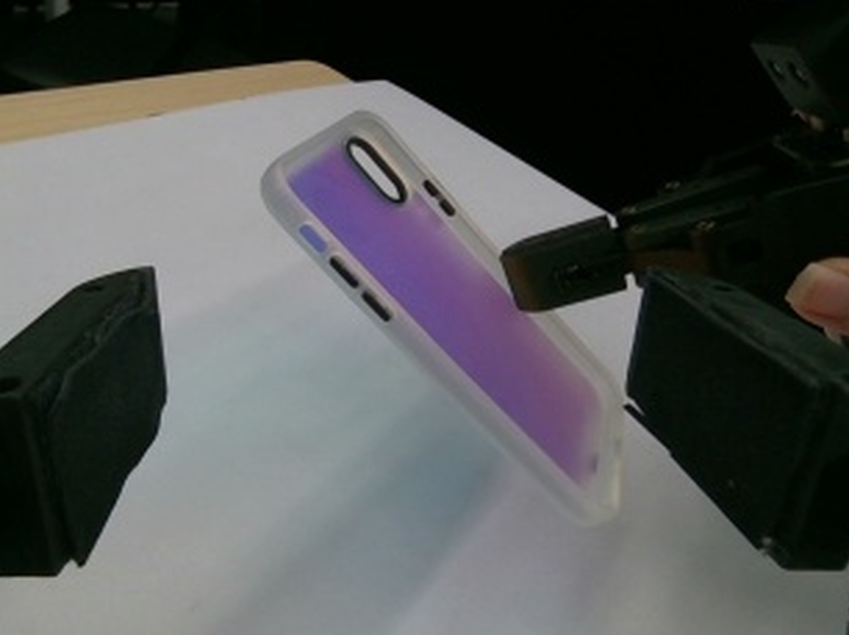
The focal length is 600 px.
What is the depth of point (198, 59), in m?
0.97
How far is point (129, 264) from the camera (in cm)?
32.2
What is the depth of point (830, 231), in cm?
16.6
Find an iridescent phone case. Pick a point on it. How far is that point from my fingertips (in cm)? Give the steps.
Where the fingertips would meet: pixel (412, 312), depth ~ 11.2 cm
Iridescent phone case: pixel (359, 201), depth ~ 19.8 cm
Forward = object depth - fingertip depth = 19.8 - 11.2 = 8.6 cm
Right of the fingertips ~ -1.0 cm
Down from the fingertips ~ -3.5 cm
Total distance = sqrt(forward**2 + right**2 + down**2) = sqrt(8.6**2 + (-1.0)**2 + (-3.5)**2) = 9.3 cm
